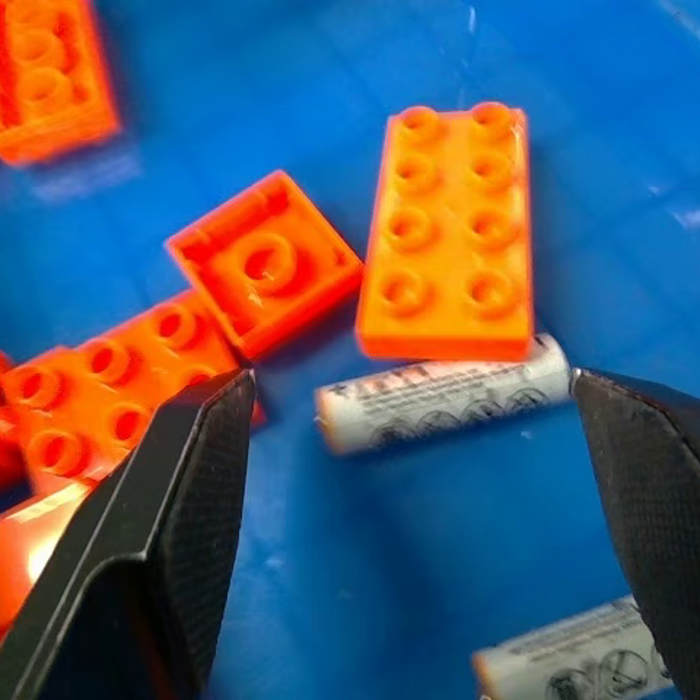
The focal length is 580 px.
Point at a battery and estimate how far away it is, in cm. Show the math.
Pixel: (442, 394)
Endpoints: (318, 425), (567, 364)
Span in pixels = √((567 - 318)² + (425 - 364)²) = 256 px
Real span ≈ 4.9 cm
Depth = focal length · real span / span in pixels = 580 · 4.9 / 256 = 11.1 cm
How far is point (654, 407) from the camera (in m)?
0.08
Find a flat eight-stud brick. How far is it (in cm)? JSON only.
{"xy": [448, 228], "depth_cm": 11.8}
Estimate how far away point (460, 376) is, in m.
0.11
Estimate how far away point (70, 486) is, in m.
0.10
